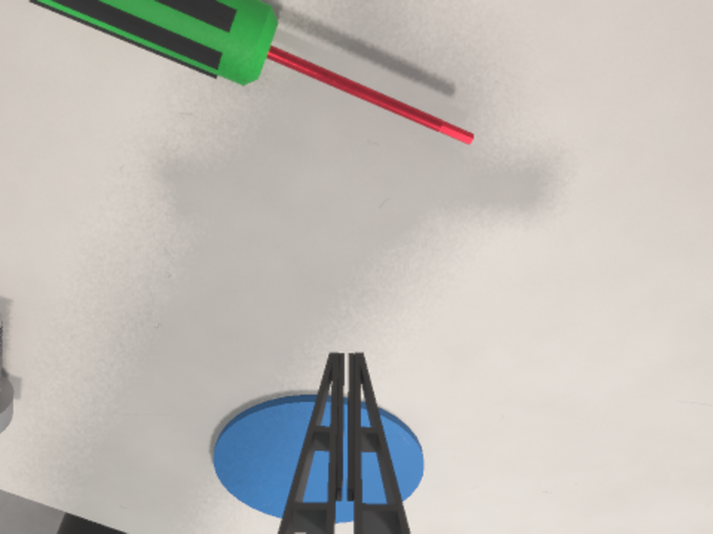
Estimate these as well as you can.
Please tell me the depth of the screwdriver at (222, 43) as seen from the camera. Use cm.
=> Around 14.0 centimetres.
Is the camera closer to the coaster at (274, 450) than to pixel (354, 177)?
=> No.
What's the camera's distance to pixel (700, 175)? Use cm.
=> Around 18.9 centimetres.
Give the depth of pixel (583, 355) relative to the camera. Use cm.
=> Around 23.8 centimetres.
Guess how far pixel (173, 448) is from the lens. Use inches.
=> Around 10.9 inches.
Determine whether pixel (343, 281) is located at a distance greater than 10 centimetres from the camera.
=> Yes.
